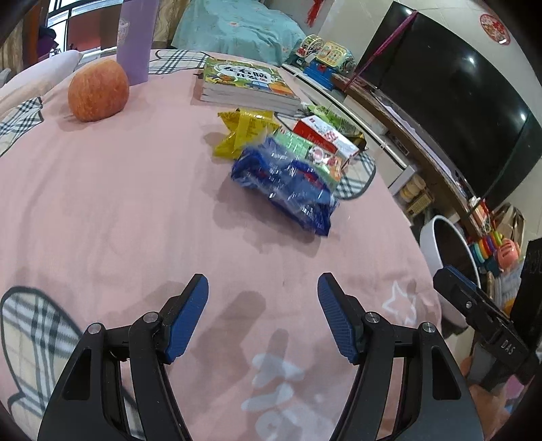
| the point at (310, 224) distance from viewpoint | 17.1 centimetres |
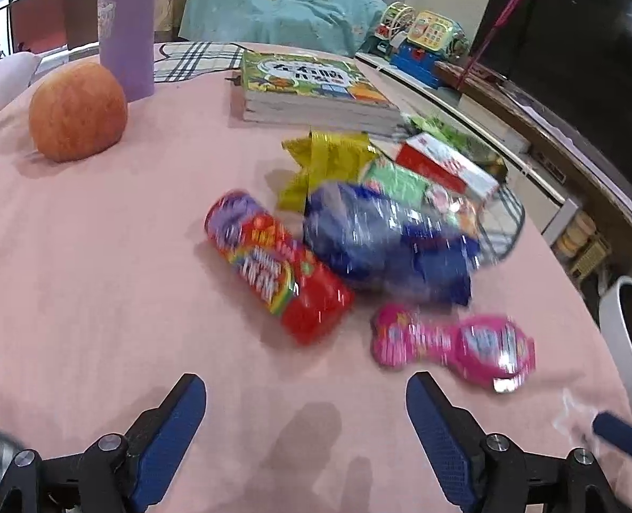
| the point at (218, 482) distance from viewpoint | 10.2 centimetres |
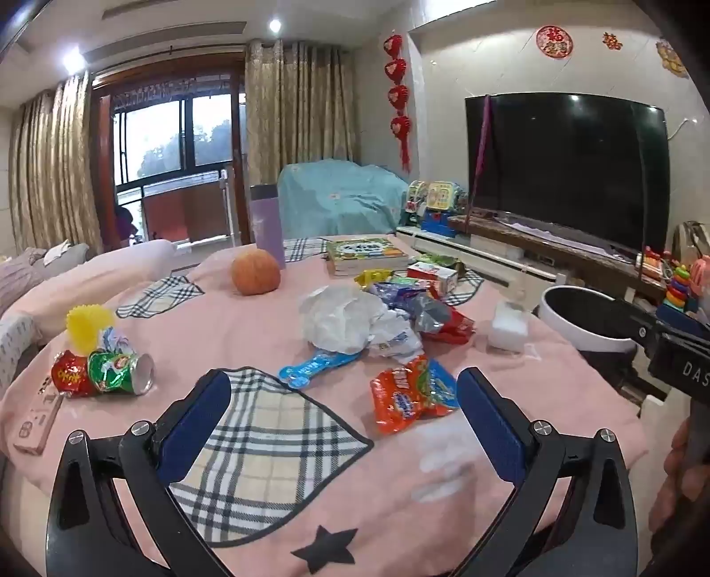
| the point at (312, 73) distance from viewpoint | 207.6 centimetres |
